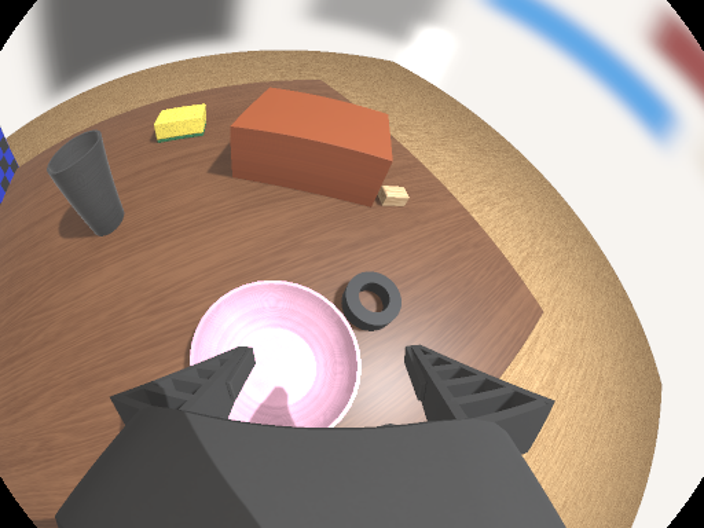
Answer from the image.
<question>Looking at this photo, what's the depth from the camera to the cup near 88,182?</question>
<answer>~14.8 cm.</answer>
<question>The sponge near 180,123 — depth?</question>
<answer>~30.2 cm.</answer>
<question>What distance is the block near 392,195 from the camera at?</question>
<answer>~33.7 cm.</answer>
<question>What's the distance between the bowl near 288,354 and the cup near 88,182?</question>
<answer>~26.9 cm.</answer>
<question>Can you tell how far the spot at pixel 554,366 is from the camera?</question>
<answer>~128.2 cm.</answer>
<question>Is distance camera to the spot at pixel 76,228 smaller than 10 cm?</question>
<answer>No.</answer>
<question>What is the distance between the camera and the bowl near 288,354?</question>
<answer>~21.1 cm.</answer>
